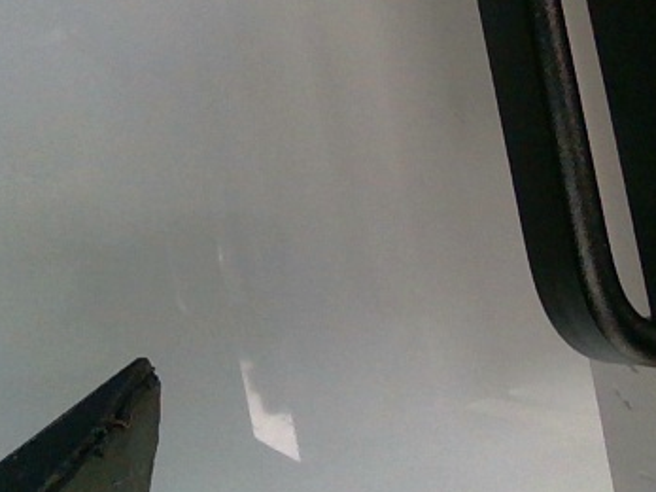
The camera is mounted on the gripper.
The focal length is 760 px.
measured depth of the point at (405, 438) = 27.4 centimetres
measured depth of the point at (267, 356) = 25.9 centimetres
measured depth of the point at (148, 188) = 24.9 centimetres
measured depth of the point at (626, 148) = 13.1 centimetres
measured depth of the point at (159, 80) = 25.3 centimetres
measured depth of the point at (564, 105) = 10.4 centimetres
